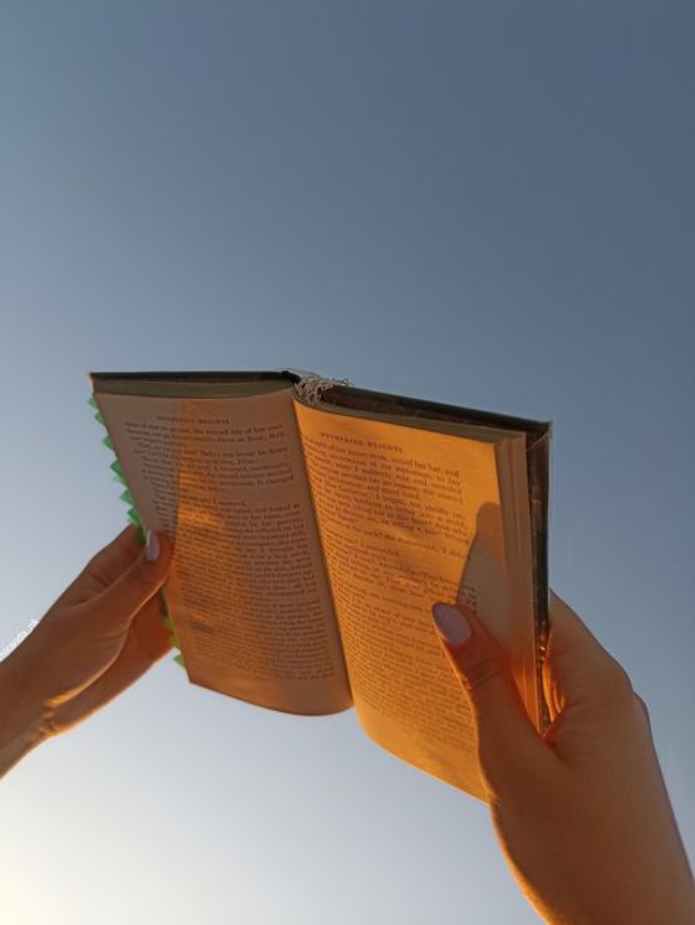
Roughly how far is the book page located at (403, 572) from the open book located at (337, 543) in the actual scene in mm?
37
